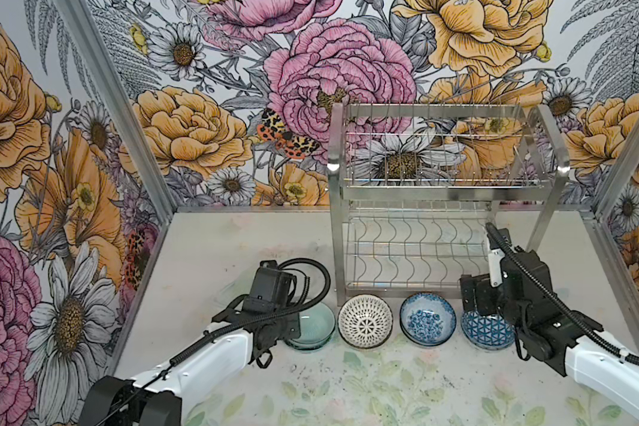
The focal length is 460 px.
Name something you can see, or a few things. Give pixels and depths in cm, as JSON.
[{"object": "blue floral porcelain bowl", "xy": [428, 319], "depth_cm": 98.0}, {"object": "white maroon triangle bowl", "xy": [365, 322], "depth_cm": 97.4}]
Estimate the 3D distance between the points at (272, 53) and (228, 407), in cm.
71.8
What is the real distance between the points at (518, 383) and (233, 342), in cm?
60.0
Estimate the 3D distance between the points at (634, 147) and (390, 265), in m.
0.658
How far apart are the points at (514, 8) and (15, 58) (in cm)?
87.5
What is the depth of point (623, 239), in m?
1.201
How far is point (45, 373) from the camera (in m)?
0.792
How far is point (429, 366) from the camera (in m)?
0.948
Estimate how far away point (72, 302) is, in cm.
86.6
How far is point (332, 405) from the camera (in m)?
0.890
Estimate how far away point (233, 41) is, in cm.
91.9
